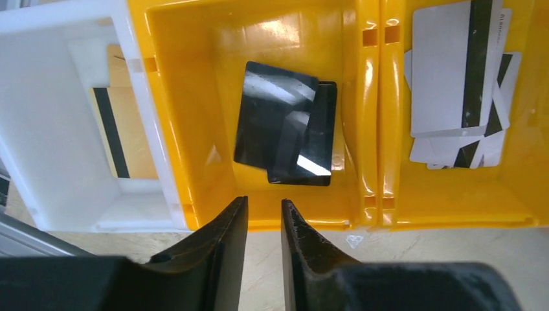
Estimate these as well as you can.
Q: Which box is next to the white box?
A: The yellow box holding the black cards is next to the white box.
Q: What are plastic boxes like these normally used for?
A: Storing and sorting small items
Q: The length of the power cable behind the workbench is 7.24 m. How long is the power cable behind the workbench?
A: The power cable behind the workbench is 7.24 m long.
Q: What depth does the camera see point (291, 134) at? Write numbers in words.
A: nine inches
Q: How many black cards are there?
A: Two
